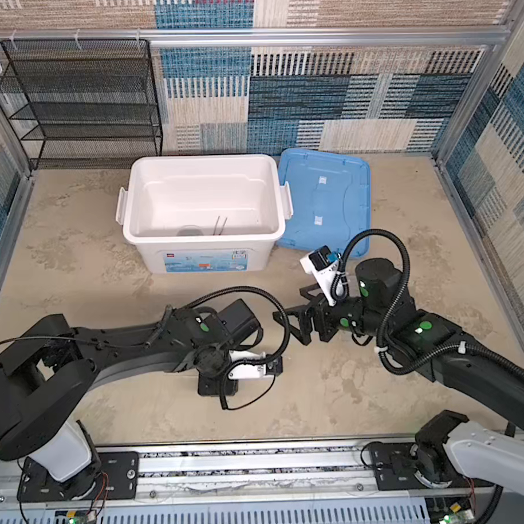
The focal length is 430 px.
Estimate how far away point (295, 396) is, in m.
0.833
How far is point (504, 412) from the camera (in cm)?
51.5
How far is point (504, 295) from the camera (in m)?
1.019
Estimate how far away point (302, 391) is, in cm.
83.4
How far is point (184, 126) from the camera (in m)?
1.194
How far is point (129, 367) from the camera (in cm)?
52.6
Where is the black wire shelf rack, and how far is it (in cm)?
(65, 101), 111.7 cm
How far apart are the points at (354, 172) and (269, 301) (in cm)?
61.8
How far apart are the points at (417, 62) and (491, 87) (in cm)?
19.3
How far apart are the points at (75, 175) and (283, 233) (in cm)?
64.4
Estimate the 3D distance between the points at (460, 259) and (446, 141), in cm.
37.4
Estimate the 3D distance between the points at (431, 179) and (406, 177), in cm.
6.9
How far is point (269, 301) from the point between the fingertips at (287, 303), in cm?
10.5
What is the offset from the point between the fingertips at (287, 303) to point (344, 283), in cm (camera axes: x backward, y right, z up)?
8.8, 8.0, 5.3
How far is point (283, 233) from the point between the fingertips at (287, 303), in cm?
14.0
